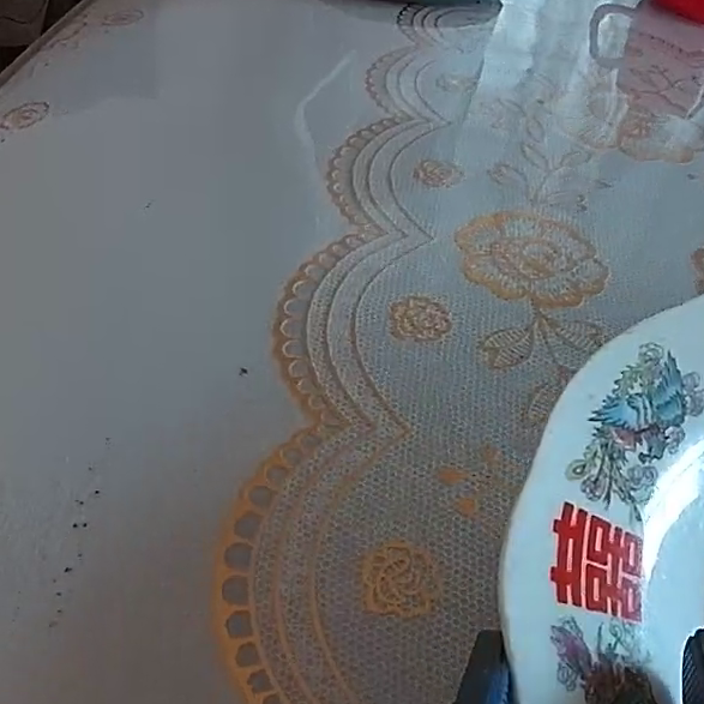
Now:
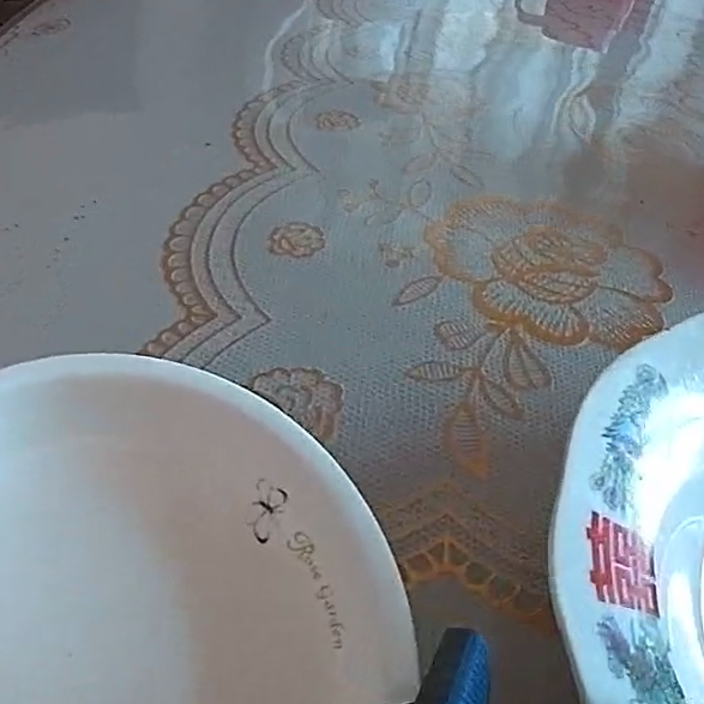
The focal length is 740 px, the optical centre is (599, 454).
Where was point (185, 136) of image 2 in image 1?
[211, 349]
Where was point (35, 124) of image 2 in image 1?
[2, 308]
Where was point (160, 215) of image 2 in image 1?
[196, 522]
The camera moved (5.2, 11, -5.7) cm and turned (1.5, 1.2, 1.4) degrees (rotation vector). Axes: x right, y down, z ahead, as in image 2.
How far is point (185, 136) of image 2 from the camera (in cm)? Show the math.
Match in image 1: (211, 349)
Lens distortion: too large to triangulate
Depth ≈ 25.3 cm
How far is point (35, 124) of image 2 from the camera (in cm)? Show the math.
Match in image 1: (2, 308)
Lens distortion: too large to triangulate
Depth ≈ 23.5 cm
